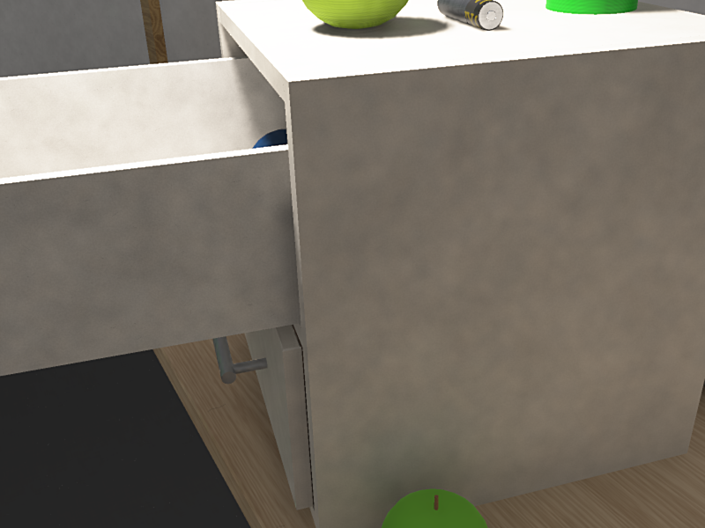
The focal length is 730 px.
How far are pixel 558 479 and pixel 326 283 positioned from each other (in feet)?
0.85

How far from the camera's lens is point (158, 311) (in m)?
0.42

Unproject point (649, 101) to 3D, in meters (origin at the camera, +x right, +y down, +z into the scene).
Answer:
(0.171, -0.094, 0.423)

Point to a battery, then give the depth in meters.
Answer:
(473, 12), 0.463 meters

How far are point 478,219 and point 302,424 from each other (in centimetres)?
17.8

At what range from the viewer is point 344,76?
0.37 metres

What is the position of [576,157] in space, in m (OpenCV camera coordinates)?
(0.130, -0.062, 0.426)

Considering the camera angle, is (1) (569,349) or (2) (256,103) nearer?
(1) (569,349)

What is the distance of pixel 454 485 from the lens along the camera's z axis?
518 millimetres

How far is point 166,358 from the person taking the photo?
715 millimetres

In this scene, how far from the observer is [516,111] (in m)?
0.40

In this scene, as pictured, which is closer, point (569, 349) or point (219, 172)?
point (219, 172)

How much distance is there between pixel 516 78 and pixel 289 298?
0.18 m

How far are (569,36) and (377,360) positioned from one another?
228mm

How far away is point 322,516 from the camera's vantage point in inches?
19.48

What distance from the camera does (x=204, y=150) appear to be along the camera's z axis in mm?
637

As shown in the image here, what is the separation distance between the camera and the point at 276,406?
53.8 centimetres

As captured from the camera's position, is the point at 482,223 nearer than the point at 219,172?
No
